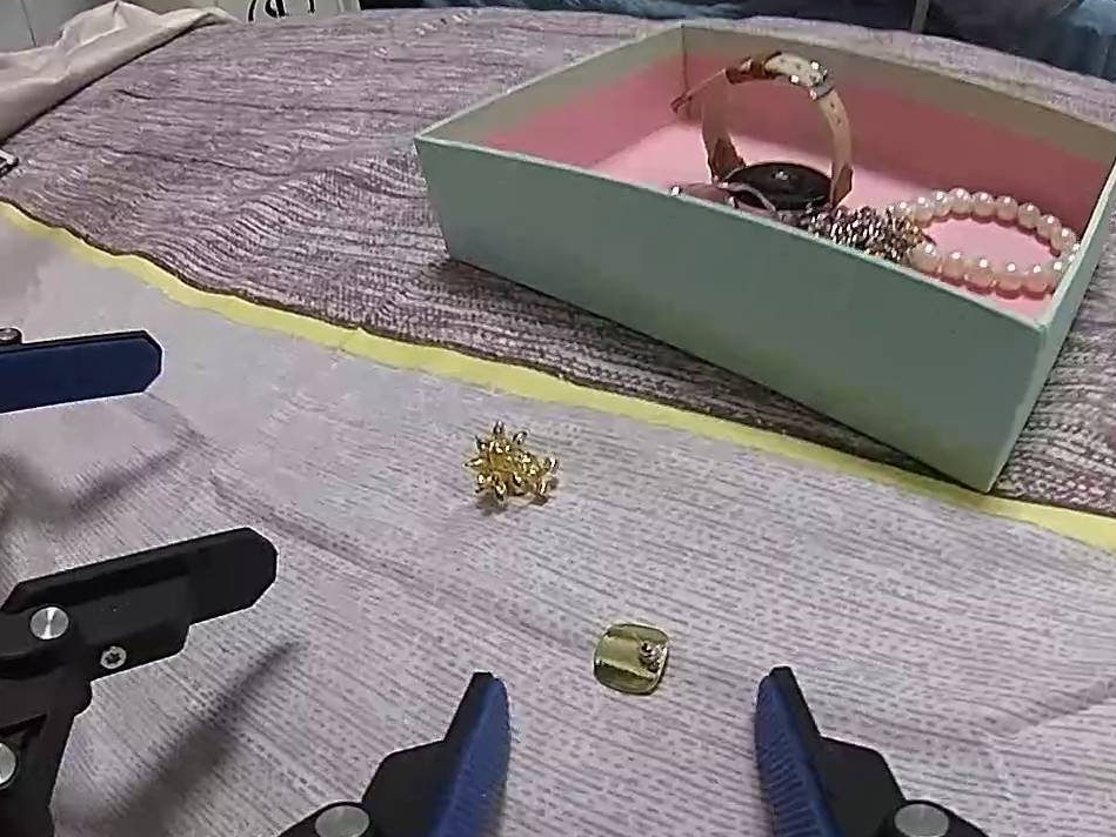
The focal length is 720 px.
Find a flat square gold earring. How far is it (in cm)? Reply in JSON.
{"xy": [632, 656], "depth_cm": 13.4}
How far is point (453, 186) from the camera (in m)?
0.210
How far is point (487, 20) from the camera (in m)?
0.462
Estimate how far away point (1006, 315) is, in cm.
12.0
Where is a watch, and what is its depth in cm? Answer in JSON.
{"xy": [779, 175], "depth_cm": 24.0}
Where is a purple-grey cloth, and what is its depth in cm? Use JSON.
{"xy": [285, 181], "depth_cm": 29.7}
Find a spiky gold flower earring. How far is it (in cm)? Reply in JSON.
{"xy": [510, 467], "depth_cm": 16.4}
